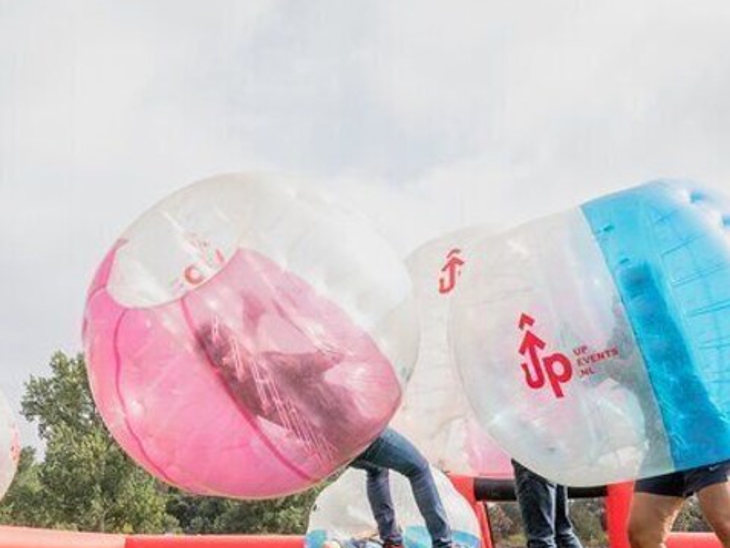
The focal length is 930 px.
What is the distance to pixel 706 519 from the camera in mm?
4428

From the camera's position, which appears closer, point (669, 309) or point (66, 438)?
point (669, 309)

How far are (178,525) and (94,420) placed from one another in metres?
7.20

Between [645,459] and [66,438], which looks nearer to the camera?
[645,459]

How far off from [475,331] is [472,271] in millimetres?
314

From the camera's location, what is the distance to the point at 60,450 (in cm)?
4374

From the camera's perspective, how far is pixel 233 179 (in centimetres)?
434

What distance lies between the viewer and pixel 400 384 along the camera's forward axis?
4.32 m

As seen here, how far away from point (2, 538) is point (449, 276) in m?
8.43

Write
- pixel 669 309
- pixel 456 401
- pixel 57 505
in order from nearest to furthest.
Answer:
pixel 669 309, pixel 456 401, pixel 57 505

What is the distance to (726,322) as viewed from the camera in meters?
3.88

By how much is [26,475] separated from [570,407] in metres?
55.9

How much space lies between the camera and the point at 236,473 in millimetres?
4145

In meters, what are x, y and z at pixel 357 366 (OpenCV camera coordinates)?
(-0.03, 0.41, 4.04)

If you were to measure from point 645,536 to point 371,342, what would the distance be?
1717mm

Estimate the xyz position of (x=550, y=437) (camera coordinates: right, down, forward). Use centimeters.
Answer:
(81, 71, 405)

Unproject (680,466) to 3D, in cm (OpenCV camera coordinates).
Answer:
(134, 82, 395)

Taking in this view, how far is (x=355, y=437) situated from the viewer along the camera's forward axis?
4161mm

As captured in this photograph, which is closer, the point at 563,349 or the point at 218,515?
the point at 563,349

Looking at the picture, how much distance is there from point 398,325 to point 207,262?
35.9 inches

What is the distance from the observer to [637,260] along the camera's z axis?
13.1 feet

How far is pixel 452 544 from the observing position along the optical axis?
569 cm

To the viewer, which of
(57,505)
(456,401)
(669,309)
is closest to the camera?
(669,309)
